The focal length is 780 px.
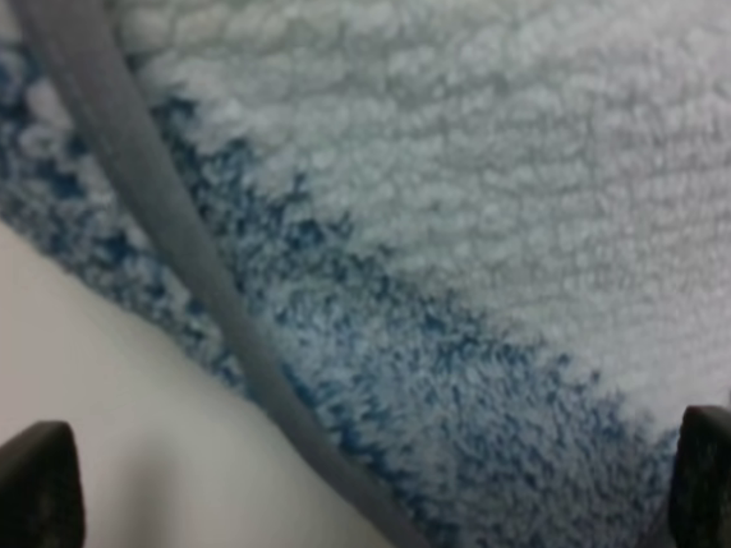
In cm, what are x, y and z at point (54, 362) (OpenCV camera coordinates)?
(-5.5, 1.6, 13.8)

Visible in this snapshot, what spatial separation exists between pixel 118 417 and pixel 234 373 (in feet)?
0.08

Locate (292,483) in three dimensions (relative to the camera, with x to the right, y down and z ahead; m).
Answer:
(-0.014, 0.041, 0.151)

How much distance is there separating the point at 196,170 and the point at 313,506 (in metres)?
0.07

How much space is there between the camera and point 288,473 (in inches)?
5.94

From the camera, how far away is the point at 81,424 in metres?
0.14

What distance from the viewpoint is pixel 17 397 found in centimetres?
13.8

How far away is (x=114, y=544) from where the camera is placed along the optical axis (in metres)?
0.15

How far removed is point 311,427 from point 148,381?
0.03 m

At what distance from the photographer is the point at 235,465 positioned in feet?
0.49

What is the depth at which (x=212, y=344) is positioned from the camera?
13.4cm

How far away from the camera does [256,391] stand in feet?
0.46

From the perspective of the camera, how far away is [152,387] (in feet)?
0.47

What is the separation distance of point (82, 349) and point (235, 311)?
3.0 cm

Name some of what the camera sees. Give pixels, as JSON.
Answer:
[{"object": "towel", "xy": [477, 221]}]
